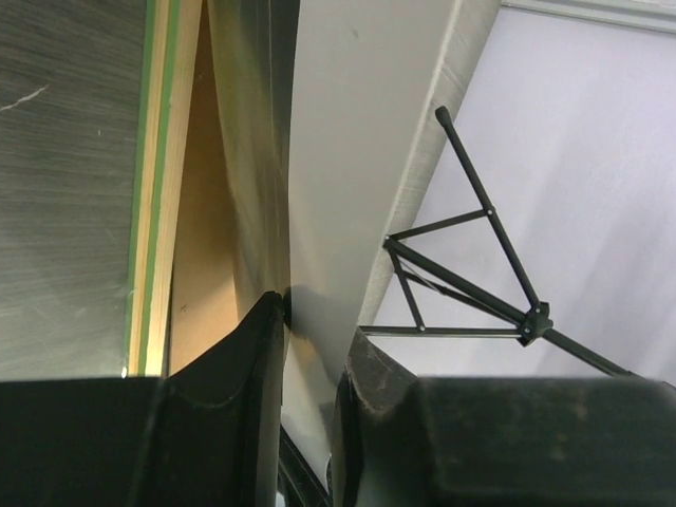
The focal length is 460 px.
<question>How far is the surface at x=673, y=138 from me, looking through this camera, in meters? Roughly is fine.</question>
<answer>0.70</answer>
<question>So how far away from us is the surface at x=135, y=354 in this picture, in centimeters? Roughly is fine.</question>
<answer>32</answer>
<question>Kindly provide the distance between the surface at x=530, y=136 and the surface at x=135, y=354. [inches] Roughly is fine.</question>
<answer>28</answer>
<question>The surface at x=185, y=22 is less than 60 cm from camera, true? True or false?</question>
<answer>True.</answer>
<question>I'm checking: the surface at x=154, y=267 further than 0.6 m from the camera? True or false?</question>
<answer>False.</answer>
